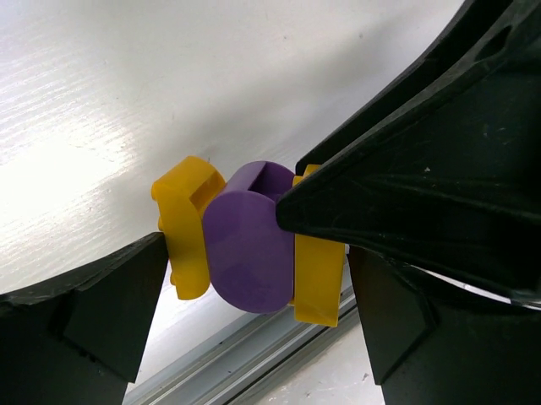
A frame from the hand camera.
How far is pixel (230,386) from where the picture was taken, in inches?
Around 10.1 inches

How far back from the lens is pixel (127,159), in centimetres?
Around 20.3 centimetres

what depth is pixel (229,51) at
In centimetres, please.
Around 21.5 centimetres

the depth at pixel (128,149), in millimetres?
Around 203 millimetres

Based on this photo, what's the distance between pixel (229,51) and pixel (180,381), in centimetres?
Around 23.4 centimetres

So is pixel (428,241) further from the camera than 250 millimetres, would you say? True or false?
False

